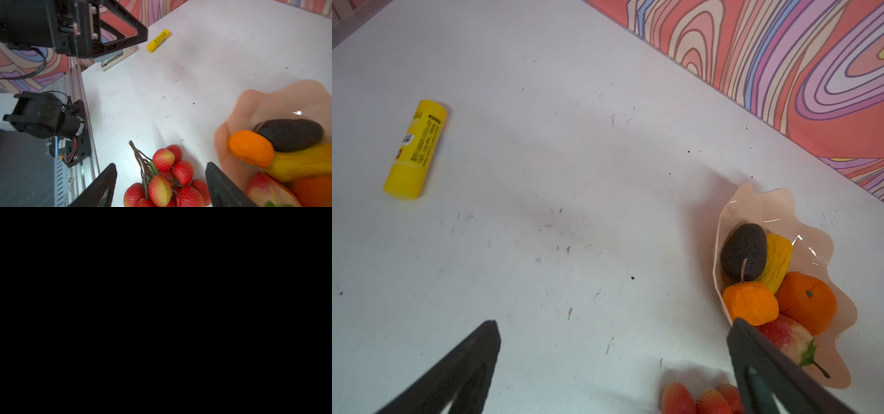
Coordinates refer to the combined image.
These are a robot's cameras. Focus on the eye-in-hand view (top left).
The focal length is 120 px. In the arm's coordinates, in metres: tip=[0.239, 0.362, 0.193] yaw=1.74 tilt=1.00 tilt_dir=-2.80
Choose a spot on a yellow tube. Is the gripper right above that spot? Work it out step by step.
Yellow tube: at (158, 40)
Where the gripper would land: (177, 170)
Gap right in the image: about -0.040 m
Gap up in the image: about 0.386 m
Image right, in the arm's axes = (cos(yaw), sin(yaw)) = (cos(1.74), sin(1.74)) = (-0.168, 0.986)
Image up, in the arm's axes = (-sin(yaw), cos(yaw)) = (-0.986, -0.168)
Move = gap right * image right + gap up * image up = -0.040 * (-0.168, 0.986) + 0.386 * (-0.986, -0.168) = (-0.374, -0.104) m
New position = tip + move = (0.239, 0.362) + (-0.374, -0.104) = (-0.135, 0.258) m
Length of the move = sqrt((-0.374)^2 + (-0.104)^2) = 0.388 m
Lined up (within 0.02 m)? 0.388 >= 0.02, so no
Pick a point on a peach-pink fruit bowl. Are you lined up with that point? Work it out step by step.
Peach-pink fruit bowl: at (251, 100)
Where the gripper would land: (177, 170)
Gap right in the image: about 0.151 m
Gap up in the image: about 0.108 m
Image right, in the arm's axes = (cos(yaw), sin(yaw)) = (cos(1.74), sin(1.74)) = (-0.168, 0.986)
Image up, in the arm's axes = (-sin(yaw), cos(yaw)) = (-0.986, -0.168)
Move = gap right * image right + gap up * image up = 0.151 * (-0.168, 0.986) + 0.108 * (-0.986, -0.168) = (-0.132, 0.131) m
New position = tip + move = (0.239, 0.362) + (-0.132, 0.131) = (0.107, 0.493) m
Length of the move = sqrt((-0.132)^2 + 0.131^2) = 0.186 m
Lined up (within 0.02 m)? 0.186 >= 0.02, so no
